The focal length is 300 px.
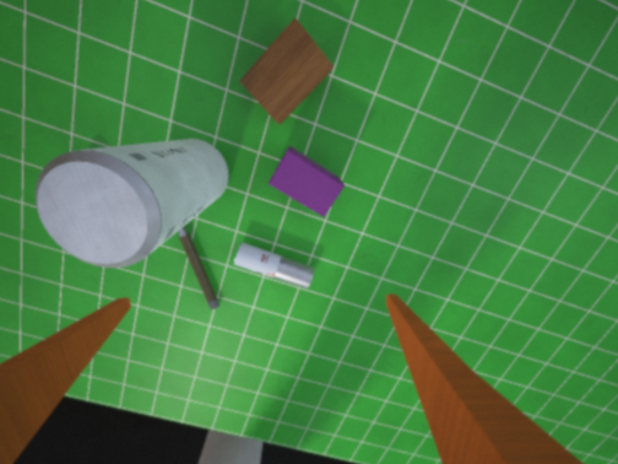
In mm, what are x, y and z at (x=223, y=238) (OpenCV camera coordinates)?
(-78, 7, 274)

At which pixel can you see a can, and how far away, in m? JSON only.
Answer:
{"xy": [126, 197], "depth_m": 0.125}

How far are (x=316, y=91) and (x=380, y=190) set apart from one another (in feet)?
0.314

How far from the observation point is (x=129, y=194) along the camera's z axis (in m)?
0.125

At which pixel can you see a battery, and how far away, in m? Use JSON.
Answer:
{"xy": [274, 265], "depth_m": 0.262}

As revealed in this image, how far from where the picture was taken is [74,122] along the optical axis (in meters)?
0.240

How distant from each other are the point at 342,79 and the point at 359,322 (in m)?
0.224

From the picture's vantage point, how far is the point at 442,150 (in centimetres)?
25.1

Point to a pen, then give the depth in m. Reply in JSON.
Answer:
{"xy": [198, 268], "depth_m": 0.273}

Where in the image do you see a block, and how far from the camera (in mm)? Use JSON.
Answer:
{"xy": [307, 182], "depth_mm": 218}

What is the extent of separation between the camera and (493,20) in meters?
0.222

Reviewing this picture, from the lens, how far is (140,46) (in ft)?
0.736

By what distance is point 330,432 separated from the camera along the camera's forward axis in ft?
1.176

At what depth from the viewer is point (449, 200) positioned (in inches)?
10.44

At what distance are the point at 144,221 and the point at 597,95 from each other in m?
0.334

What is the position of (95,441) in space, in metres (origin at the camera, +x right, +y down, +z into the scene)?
(-0.405, 0.396, 0.549)

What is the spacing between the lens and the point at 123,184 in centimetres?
12.3
